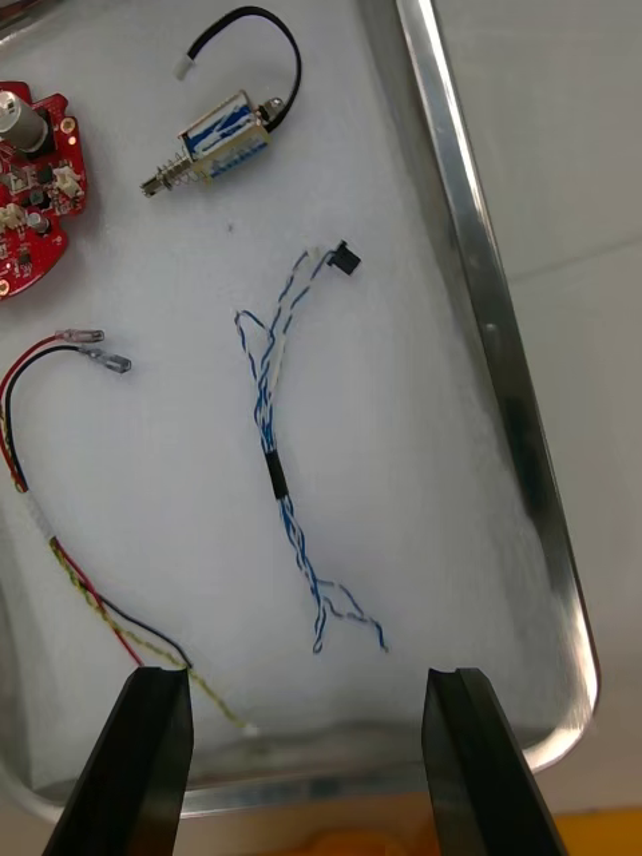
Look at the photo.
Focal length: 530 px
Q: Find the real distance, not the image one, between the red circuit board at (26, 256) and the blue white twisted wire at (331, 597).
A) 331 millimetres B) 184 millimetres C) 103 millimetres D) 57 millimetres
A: B) 184 millimetres
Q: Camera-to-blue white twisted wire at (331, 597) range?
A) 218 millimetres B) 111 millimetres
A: A) 218 millimetres
